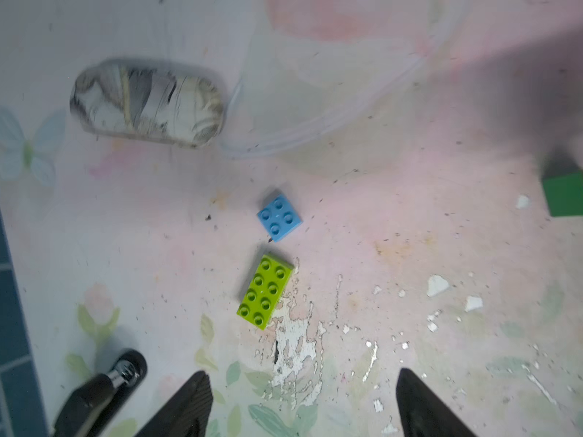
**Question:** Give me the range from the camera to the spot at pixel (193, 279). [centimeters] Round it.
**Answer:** 28

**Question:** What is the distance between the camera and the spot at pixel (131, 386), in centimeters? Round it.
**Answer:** 27

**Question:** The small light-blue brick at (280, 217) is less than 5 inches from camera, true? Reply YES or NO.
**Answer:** NO

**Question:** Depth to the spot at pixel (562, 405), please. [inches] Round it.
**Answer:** 8

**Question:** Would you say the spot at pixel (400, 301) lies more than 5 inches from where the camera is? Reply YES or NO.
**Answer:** YES

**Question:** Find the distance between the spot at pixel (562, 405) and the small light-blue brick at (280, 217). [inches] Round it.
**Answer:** 12

